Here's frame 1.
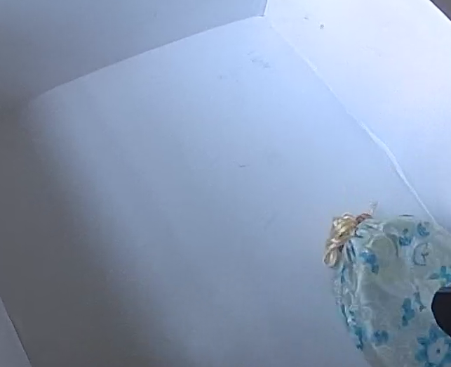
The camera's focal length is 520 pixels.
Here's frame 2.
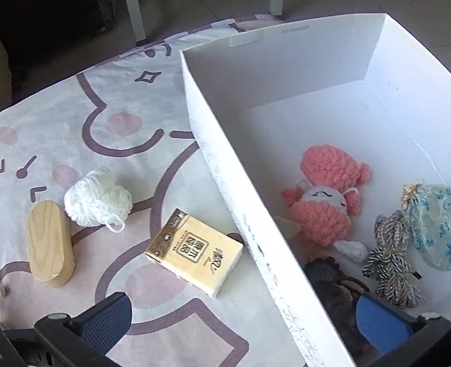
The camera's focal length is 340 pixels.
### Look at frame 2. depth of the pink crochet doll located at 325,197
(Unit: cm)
29.1 cm

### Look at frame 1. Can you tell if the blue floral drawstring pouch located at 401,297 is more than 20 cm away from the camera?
yes

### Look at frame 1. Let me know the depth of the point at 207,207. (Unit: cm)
29.5 cm

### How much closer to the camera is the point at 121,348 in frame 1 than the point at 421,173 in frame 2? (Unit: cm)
10.8 cm

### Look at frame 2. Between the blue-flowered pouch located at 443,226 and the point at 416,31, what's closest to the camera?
the blue-flowered pouch located at 443,226

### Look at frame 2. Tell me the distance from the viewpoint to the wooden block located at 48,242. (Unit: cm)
30.9 cm

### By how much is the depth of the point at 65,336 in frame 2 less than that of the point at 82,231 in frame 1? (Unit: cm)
19.8 cm

